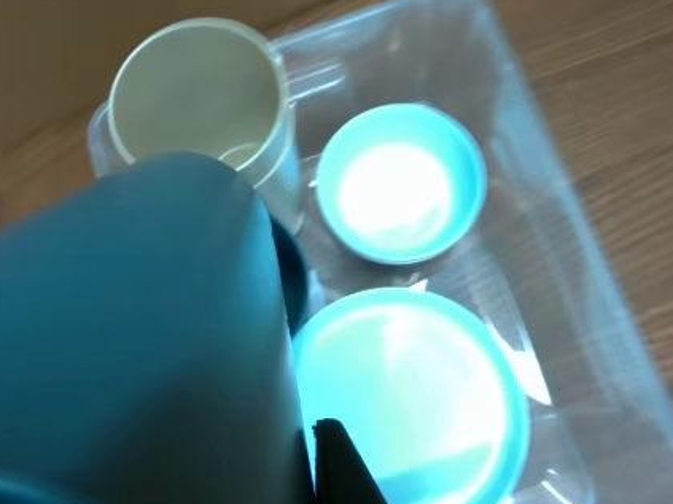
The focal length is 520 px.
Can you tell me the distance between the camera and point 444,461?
1.279 feet

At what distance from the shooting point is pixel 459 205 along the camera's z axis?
387 millimetres

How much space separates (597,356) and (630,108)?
216 mm

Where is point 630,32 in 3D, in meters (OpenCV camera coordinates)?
(0.262, -0.196, 0.472)

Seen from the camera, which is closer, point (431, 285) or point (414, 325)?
point (414, 325)

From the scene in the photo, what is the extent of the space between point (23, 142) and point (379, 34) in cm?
36.7

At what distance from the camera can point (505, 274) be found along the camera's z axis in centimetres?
43.4

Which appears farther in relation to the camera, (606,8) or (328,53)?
(606,8)

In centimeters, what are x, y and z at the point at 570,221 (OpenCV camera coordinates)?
(13.7, -1.8, 31.1)

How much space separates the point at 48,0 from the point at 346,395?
14.52 inches

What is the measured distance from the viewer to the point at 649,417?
291 millimetres

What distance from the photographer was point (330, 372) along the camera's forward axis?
1.310ft

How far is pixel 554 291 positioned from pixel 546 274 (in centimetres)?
1.5

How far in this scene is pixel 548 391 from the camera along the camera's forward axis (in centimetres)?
41.3

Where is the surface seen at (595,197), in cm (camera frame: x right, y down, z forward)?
(21.6, -4.5, 44.2)

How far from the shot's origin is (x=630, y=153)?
0.449 m

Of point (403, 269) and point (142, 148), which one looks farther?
point (403, 269)

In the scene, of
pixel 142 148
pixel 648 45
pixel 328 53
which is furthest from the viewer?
pixel 648 45

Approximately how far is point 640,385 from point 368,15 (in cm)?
27.8

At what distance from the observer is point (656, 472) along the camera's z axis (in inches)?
15.58

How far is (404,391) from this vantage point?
0.403 metres

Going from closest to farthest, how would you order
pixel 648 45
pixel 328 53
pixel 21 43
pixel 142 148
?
pixel 142 148 → pixel 328 53 → pixel 21 43 → pixel 648 45

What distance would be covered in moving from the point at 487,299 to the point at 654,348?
0.132 m
